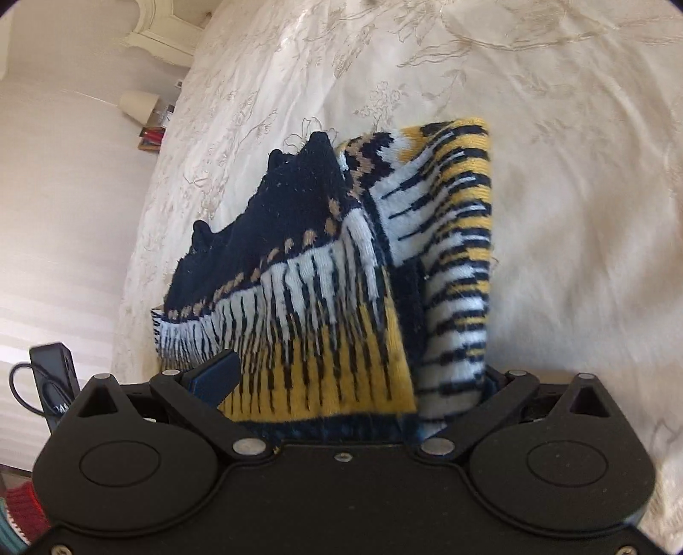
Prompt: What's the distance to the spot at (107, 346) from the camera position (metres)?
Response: Estimated at 1.149 meters.

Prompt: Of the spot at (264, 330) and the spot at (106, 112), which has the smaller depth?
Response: Closer: the spot at (264, 330)

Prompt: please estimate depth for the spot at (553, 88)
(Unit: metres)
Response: I'd estimate 0.090 meters.

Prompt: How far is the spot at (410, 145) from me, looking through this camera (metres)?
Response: The camera is 0.146 meters from the spot at (410, 145).

